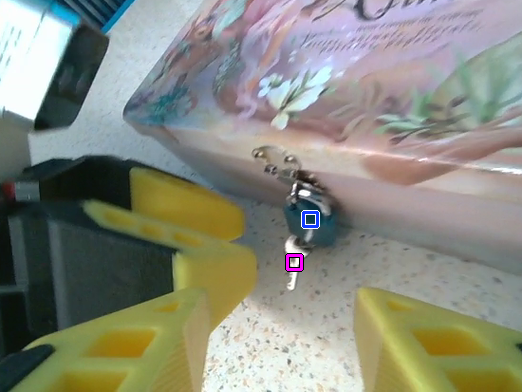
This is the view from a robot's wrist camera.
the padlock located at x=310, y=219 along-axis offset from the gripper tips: 2.7 in
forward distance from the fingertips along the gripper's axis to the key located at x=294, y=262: 3.7 in
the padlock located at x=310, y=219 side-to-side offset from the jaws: right by 0.5 in
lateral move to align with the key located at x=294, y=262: right by 0.3 in
